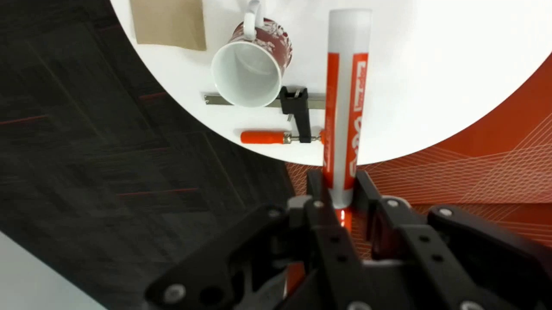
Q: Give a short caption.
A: A robot gripper holds a marker above a round table with a mug and a clamp.
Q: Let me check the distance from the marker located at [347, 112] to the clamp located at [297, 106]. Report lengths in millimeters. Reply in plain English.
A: Around 359 mm, point to point.
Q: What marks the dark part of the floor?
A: Thin red lines
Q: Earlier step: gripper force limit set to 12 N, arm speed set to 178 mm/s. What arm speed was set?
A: 178 mm/s
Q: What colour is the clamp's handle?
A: Orange-red
